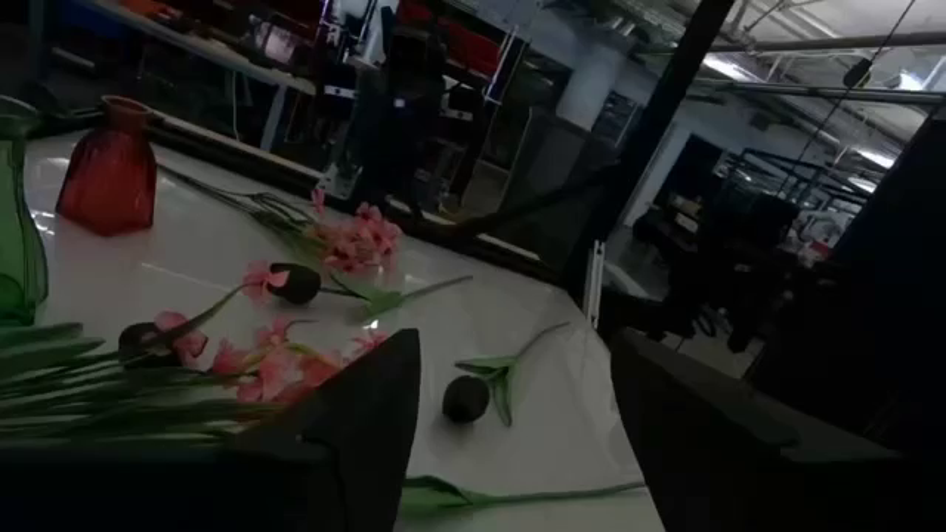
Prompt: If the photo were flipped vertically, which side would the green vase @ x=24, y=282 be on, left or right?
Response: left

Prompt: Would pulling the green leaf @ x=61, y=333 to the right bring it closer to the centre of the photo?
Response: yes

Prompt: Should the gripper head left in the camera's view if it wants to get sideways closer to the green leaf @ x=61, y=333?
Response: yes

